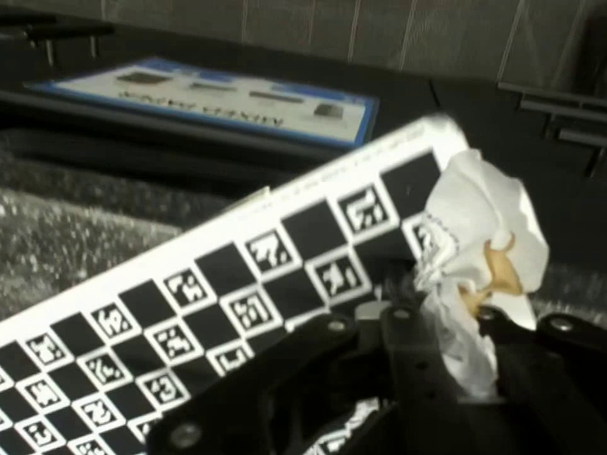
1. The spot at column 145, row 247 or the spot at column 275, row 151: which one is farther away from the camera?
The spot at column 275, row 151
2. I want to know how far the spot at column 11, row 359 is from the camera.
8.9 inches
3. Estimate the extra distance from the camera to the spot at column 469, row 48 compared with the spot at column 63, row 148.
19.2 inches
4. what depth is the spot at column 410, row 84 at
28.1 inches
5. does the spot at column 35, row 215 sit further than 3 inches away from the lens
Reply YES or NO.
YES
